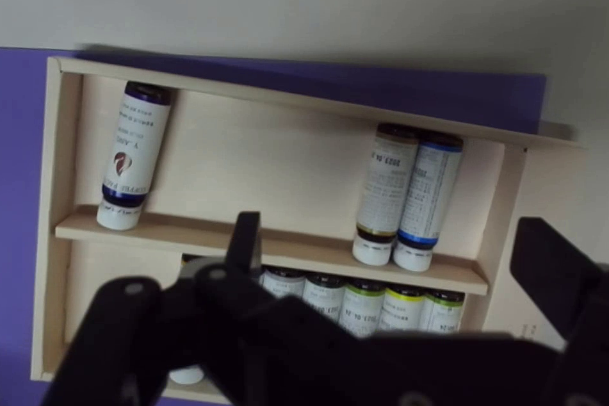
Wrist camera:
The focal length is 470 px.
Would taping a card over the right half of the image leave the single vial mostly uncovered?
yes
Nudging the single vial so it sits further from the image's vertical centre line means moving it which way, left or right?
left
